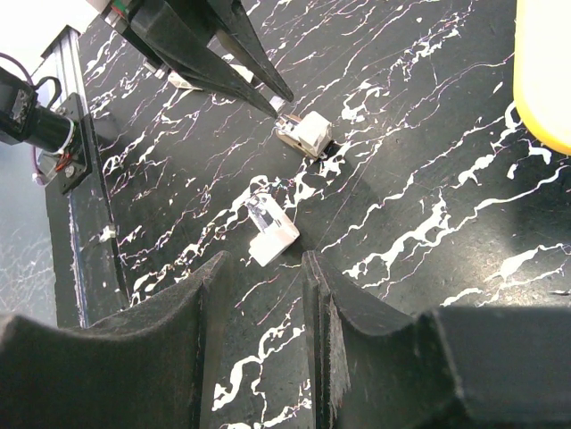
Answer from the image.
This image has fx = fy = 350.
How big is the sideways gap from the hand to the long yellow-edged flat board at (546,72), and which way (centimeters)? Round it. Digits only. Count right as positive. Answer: +10
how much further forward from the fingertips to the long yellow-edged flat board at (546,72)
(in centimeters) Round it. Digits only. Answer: 3
